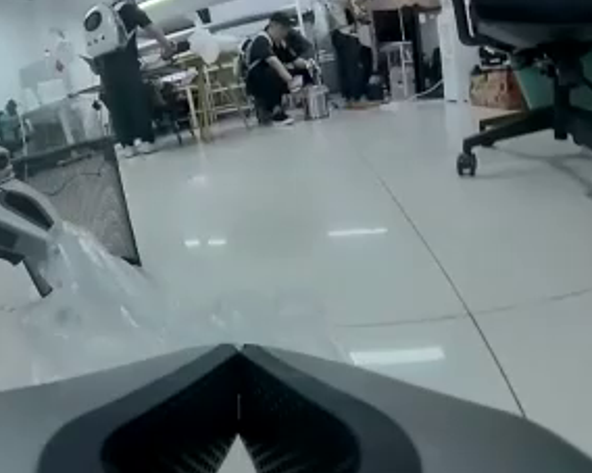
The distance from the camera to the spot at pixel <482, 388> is 0.9 ft.
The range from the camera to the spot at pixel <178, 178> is 4.4 ft.
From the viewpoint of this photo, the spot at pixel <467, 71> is 8.2 ft away.
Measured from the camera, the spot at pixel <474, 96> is 7.6 ft away.
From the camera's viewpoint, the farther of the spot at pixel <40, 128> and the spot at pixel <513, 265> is the spot at pixel <40, 128>.
